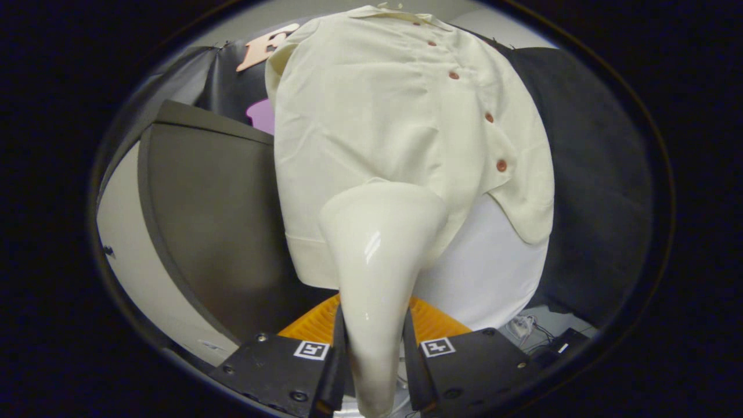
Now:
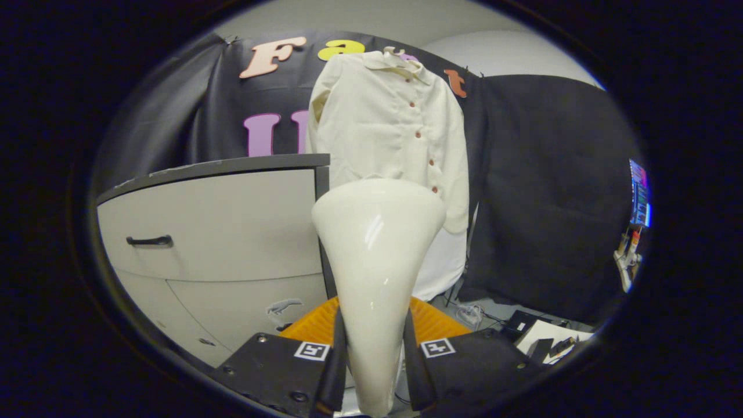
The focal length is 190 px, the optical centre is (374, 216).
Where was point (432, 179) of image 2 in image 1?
[496, 145]
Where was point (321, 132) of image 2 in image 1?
[281, 88]
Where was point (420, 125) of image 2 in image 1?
[454, 64]
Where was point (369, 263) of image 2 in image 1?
moved
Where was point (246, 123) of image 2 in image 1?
[248, 112]
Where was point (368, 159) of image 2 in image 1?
[362, 113]
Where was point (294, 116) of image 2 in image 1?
hidden
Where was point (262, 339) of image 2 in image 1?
on the gripper
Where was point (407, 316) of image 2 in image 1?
on the gripper
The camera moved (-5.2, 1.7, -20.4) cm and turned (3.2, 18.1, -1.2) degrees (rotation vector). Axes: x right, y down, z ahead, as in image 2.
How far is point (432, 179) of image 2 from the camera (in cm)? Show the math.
Same point in image 1: (496, 145)
Lens distortion: too large to triangulate
Depth by eye: about 44.1 cm
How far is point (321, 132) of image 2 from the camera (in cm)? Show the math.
Same point in image 1: (281, 88)
Lens distortion: too large to triangulate
Depth by eye: about 33.9 cm
